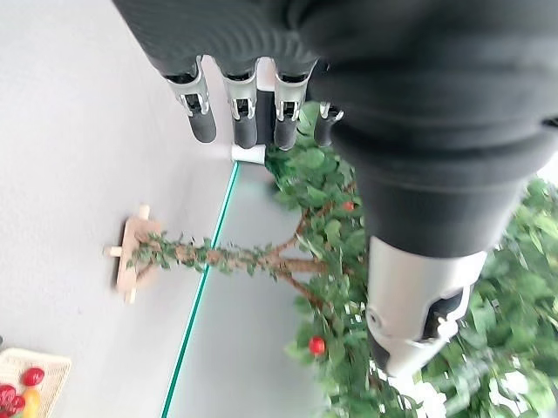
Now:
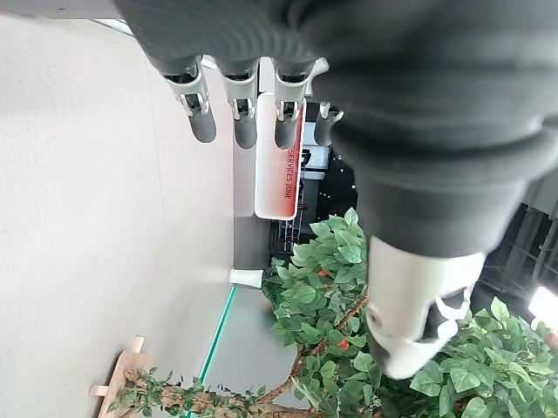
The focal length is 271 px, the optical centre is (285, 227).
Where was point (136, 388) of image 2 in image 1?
[150, 248]
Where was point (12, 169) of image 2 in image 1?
out of view
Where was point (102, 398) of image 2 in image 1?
[117, 258]
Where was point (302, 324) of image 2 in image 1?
[309, 188]
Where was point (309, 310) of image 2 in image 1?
[316, 175]
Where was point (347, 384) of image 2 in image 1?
[350, 238]
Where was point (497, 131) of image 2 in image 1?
on the gripper
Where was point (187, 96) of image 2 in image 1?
on the gripper
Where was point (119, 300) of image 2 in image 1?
[110, 166]
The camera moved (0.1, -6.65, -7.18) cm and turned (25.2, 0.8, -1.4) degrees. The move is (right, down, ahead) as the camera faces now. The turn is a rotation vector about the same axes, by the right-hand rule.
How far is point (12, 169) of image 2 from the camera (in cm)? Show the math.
Same point in image 1: out of view, so can't triangulate
Depth ≈ 58.5 cm
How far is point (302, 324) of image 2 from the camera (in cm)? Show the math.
Same point in image 1: (309, 188)
Lens distortion: small
Corrected for the turn = (309, 188) rotated by (-25.2, -0.8, 1.4) degrees = (305, 310)
Parallax in y = 310 - 324 = -14 px
Pixels from centre = 310 - 227 = 83 px
Depth = (focal length × move down - pixels from centre × move ahead) / parallax = (271 × (-6.65) - 83 × (-7.18)) / (-14) = (-1802.15 - (-595.94)) / (-14) = -1206.21 / (-14) = 86.2 cm
